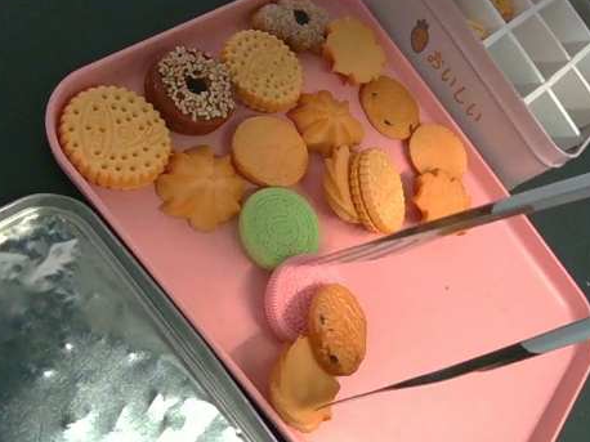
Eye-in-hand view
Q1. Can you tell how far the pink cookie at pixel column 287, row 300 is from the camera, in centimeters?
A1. about 26.3 centimeters

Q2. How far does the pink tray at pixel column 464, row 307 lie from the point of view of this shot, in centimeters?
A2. about 33.2 centimeters

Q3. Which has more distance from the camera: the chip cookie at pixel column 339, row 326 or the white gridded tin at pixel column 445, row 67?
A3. the white gridded tin

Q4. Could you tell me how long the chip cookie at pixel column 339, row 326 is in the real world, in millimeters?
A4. about 44 millimeters

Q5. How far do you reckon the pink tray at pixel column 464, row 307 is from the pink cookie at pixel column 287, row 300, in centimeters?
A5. about 12.3 centimeters

